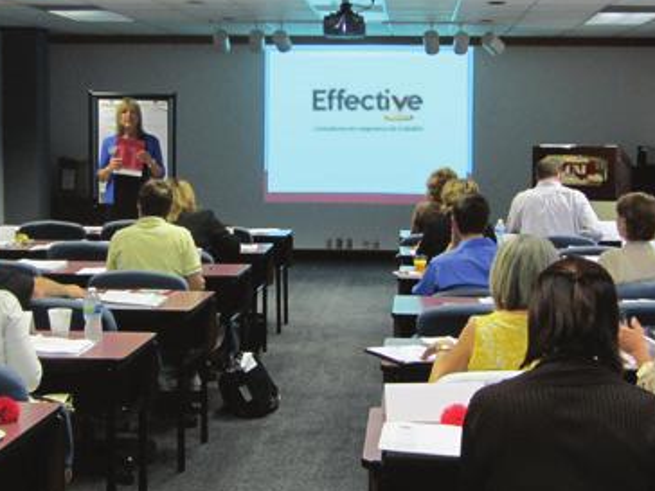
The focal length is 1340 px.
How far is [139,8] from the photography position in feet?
42.6

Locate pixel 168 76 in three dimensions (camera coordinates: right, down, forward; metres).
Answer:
(-2.00, -2.12, 16.76)

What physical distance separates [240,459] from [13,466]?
261cm

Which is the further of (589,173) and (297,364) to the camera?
(589,173)

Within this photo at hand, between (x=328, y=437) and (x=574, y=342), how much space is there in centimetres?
431

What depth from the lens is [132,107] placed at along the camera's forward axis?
13977 mm

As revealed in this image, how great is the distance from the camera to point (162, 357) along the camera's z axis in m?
6.52

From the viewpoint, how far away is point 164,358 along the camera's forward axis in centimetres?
652

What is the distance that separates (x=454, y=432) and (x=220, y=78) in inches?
539

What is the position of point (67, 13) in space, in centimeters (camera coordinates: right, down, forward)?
(-268, -239, 1372)

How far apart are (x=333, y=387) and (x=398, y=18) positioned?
21.8 feet

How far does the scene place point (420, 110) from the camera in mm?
16341

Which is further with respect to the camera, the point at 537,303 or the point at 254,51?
the point at 254,51

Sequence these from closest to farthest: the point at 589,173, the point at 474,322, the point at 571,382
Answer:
the point at 571,382
the point at 474,322
the point at 589,173

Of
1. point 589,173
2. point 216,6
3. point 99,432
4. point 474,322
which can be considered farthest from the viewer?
point 589,173

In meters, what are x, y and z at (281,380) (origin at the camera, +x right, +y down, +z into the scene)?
(-0.30, 0.87, 8.64)

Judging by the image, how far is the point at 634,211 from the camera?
6.66 metres

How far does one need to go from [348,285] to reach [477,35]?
3.74m

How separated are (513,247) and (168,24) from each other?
11217 millimetres

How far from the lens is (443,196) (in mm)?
8917

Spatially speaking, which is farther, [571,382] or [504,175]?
[504,175]

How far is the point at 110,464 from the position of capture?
4931 millimetres

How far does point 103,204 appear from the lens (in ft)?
48.3
